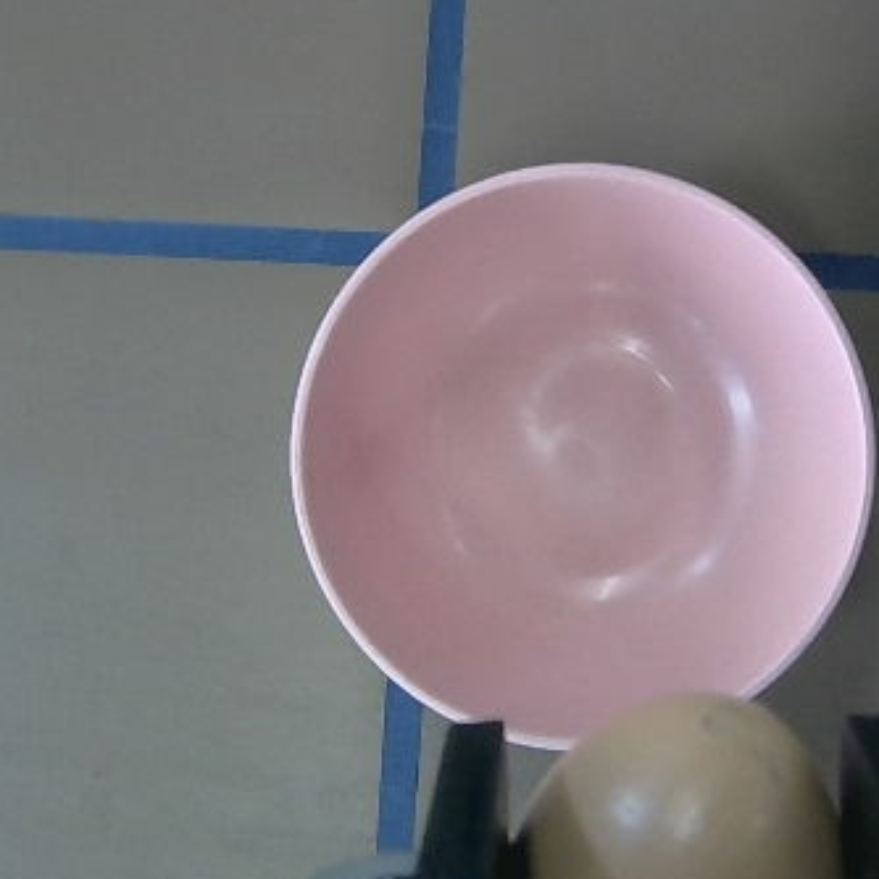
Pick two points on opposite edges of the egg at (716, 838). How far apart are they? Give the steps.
True size ≈ 3.9 cm
Opposite edges: (519, 838), (838, 838)
Size in the image = 838 - 519 = 319 px
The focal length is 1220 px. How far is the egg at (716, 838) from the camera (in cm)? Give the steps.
Distance from the camera = focal length · true size / size in the image = 1220 · 3.9 / 319 = 14.9 cm
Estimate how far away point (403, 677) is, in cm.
28.1
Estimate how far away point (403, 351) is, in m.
0.311
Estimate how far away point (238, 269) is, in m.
0.343
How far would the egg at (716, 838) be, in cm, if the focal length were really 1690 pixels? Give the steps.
Distance from the camera = focal length · true size / size in the image = 1690 · 3.9 / 319 = 20.7 cm
